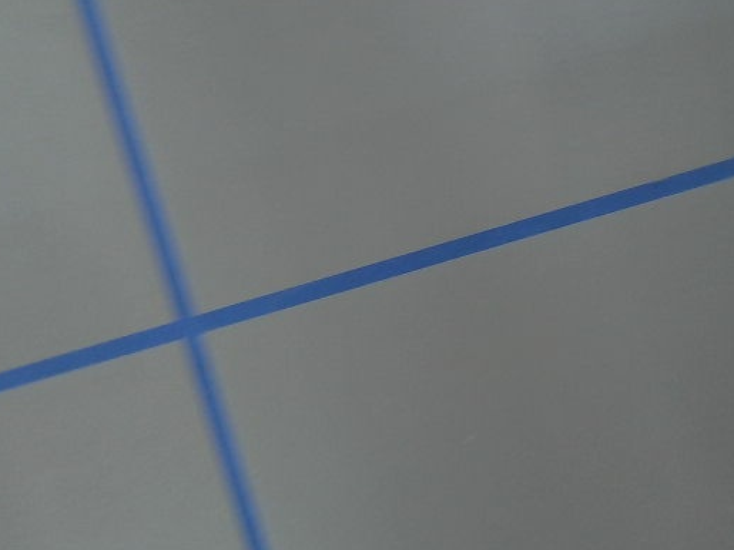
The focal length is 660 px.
- pixel (569,440) camera distance: 37.3 cm
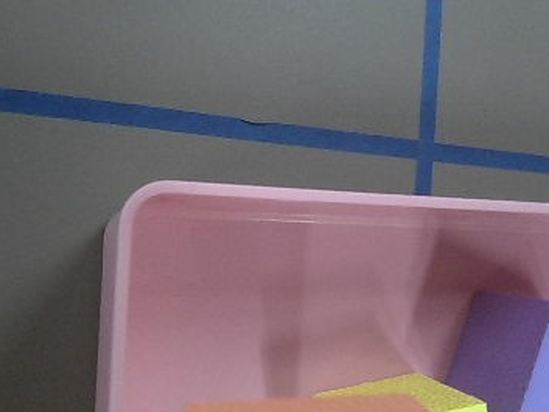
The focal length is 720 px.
- pixel (216,389) camera distance: 33.7 cm
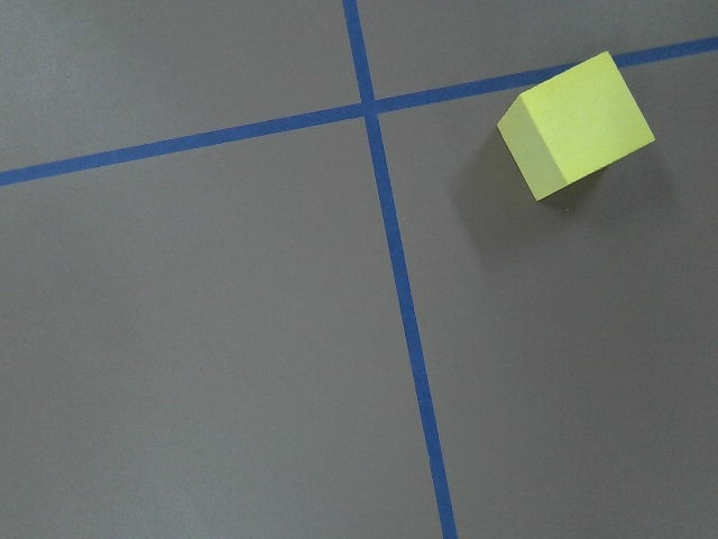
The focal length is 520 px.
- pixel (562,441) camera distance: 37.4 cm
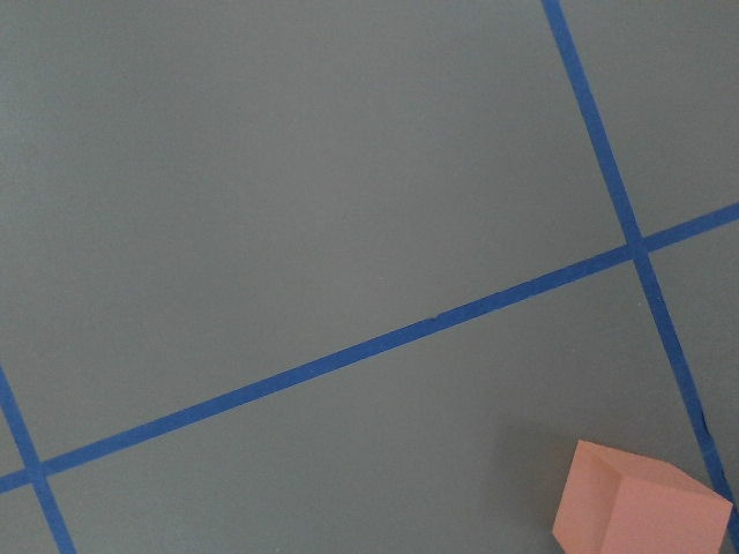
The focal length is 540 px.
- pixel (631,347) camera distance: 33.6 cm
